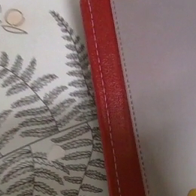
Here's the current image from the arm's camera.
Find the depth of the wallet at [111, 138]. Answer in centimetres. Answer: Approx. 11.8 cm.
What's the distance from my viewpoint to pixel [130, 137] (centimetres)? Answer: Approx. 12.0 cm.
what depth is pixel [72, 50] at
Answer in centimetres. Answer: Approx. 12.1 cm.
